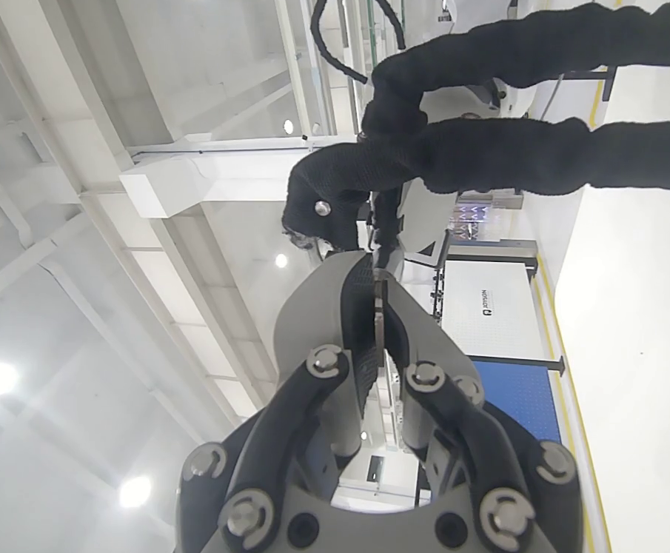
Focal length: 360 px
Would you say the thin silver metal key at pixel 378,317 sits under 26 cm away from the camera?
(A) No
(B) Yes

B

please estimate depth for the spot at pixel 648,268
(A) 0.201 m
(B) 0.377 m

B

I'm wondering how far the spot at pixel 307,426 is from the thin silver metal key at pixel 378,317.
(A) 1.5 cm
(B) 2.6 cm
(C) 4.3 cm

C

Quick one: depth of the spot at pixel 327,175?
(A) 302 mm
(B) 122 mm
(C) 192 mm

B

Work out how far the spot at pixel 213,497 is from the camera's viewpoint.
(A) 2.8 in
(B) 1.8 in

A

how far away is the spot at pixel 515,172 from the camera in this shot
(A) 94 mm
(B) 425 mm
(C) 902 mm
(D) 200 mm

A

